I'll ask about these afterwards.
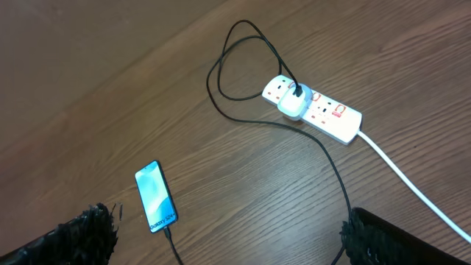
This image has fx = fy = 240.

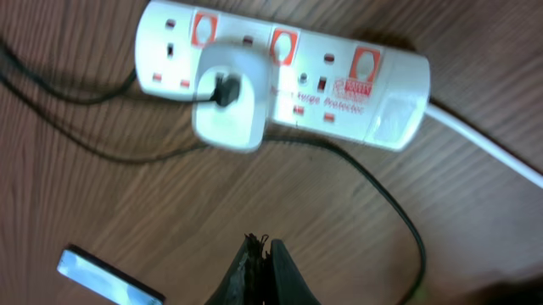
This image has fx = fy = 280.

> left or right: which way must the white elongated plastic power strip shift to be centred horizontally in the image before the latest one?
left
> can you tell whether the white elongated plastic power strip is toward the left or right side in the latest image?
right
